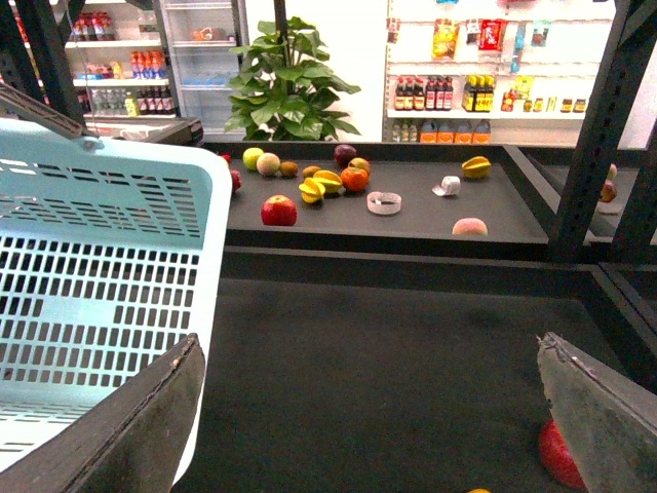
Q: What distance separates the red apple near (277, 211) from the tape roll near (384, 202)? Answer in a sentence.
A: The red apple near (277, 211) and the tape roll near (384, 202) sit about 0.317 m from each other.
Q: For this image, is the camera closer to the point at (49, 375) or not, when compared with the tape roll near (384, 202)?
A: Yes.
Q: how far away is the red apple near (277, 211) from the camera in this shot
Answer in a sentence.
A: The red apple near (277, 211) lies at roughly 1.056 m from the camera.
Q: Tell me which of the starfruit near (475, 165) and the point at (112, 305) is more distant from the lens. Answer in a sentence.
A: Comparing the starfruit near (475, 165) with the point at (112, 305), the object at greater depth is the starfruit near (475, 165).
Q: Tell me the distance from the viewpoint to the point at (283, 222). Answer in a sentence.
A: Judging by eye, the point at (283, 222) is 1.068 m from the camera.
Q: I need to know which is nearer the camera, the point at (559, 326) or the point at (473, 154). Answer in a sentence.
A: Between the point at (559, 326) and the point at (473, 154), the lens is nearest to the point at (559, 326).
